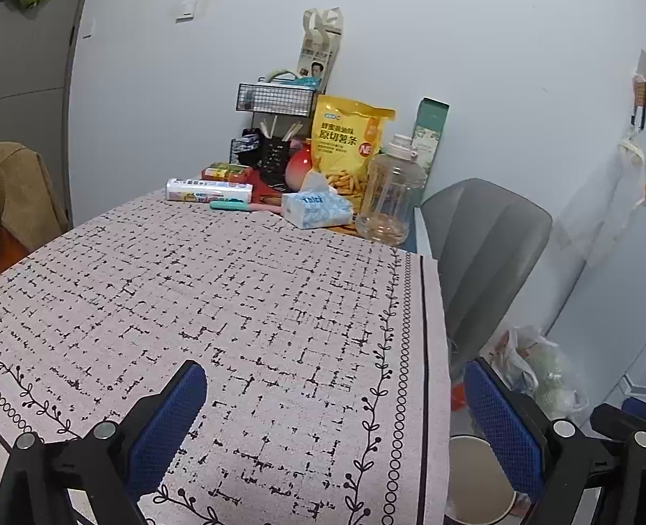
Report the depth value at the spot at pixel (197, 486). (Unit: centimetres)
Somewhere near 19.7 cm.
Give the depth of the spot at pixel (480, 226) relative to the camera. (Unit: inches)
It's about 35.3 in away.
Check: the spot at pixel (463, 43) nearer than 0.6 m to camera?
No.
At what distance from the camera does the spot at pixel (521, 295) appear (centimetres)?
Somewhere near 111.8 cm.
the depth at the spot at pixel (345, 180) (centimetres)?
It's roughly 80.8 cm from the lens.
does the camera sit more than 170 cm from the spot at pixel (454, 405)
No.
